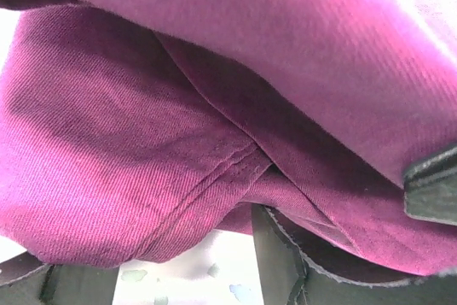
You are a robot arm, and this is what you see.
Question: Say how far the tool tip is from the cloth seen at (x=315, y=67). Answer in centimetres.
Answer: 10.3

